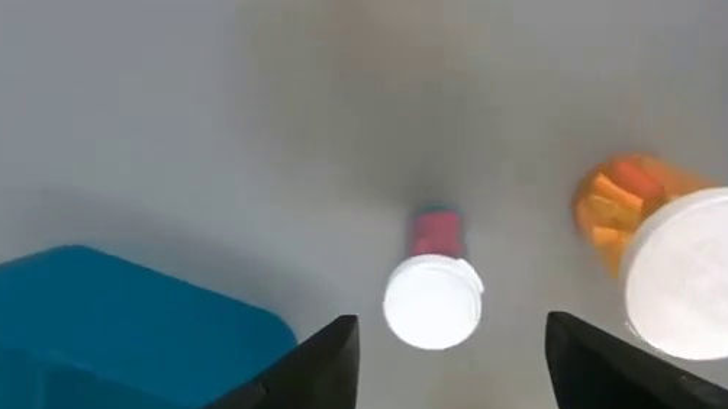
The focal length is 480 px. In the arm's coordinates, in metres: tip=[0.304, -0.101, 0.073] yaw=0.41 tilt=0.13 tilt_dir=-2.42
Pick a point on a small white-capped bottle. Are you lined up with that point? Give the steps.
Small white-capped bottle: pixel (432, 296)
Spot straight below the gripper: (467, 296)
Gap right in the picture ≈ -0.009 m
Gap up in the picture ≈ 0.000 m
Picture right, in the arm's axes = (cos(yaw), sin(yaw)) = (cos(0.41), sin(0.41)) = (0.917, 0.399)
Picture up, in the arm's axes = (-sin(yaw), cos(yaw)) = (-0.399, 0.917)
Move = gap right · picture right + gap up · picture up = -0.009 · (0.917, 0.399) + 0.000 · (-0.399, 0.917) = (-0.008, -0.004) m
New position = tip + move = (0.304, -0.101) + (-0.008, -0.004) = (0.296, -0.105) m
Distance to move = √((-0.008)² + (-0.004)²) = 0.009 m
Lined up (within 0.02 m)? 0.009 < 0.02, so yes
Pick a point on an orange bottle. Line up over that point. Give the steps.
Orange bottle: pixel (689, 261)
Spot straight below the gripper: (467, 296)
Gap right in the picture ≈ 0.055 m
Gap up in the picture ≈ 0.013 m
Picture right, in the arm's axes = (cos(yaw), sin(yaw)) = (cos(0.41), sin(0.41)) = (0.917, 0.399)
Picture up, in the arm's axes = (-sin(yaw), cos(yaw)) = (-0.399, 0.917)
Move = gap right · picture right + gap up · picture up = 0.055 · (0.917, 0.399) + 0.013 · (-0.399, 0.917) = (0.045, 0.034) m
New position = tip + move = (0.304, -0.101) + (0.045, 0.034) = (0.349, -0.067) m
Distance to move = √(0.045² + 0.034²) = 0.056 m
Already lined up (within 0.02 m)? 0.056 ≥ 0.02, so no
